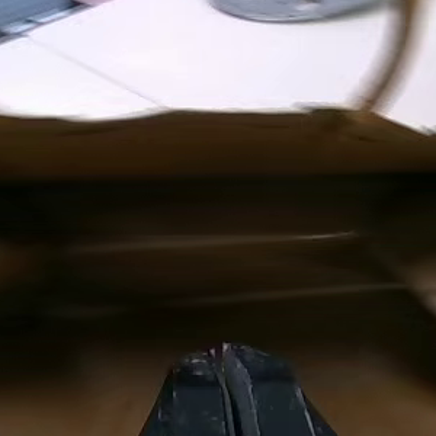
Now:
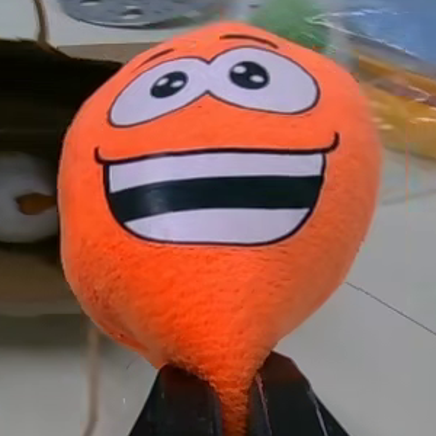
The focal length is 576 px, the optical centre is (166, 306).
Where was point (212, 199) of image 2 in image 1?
moved
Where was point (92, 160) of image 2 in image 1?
moved
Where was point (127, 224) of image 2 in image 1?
moved
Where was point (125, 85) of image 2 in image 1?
moved
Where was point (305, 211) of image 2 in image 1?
moved
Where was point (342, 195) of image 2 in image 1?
moved
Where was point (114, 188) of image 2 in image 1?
moved
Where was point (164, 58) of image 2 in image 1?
moved
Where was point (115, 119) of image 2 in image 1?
moved
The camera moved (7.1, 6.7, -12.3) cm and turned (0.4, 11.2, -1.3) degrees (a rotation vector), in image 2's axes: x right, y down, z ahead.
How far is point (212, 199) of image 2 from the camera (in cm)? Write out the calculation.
In image 1: it moved, so can't triangulate
Estimated depth ≈ 9.8 cm
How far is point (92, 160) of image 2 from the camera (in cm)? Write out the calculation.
In image 1: it moved, so can't triangulate
Estimated depth ≈ 11.4 cm
